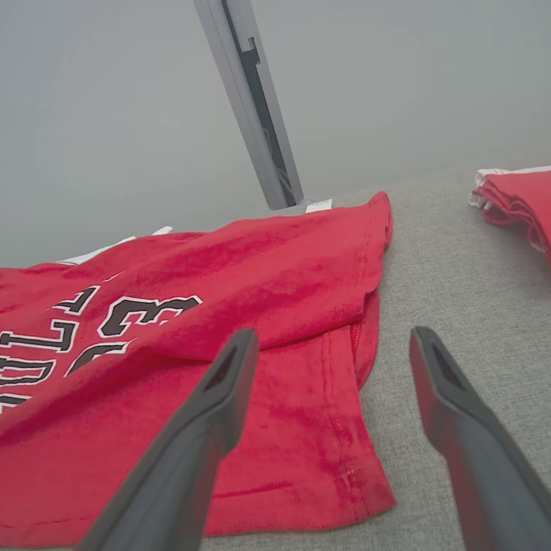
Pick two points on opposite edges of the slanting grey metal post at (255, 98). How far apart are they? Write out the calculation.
Physical span ≈ 7.2 cm
Endpoints: (232, 107), (274, 92)
Span in pixels = √((274 − 232)² + (107 − 92)²) = 45 px
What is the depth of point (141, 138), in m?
0.607
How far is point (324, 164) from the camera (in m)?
0.673
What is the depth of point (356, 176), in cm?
68.8
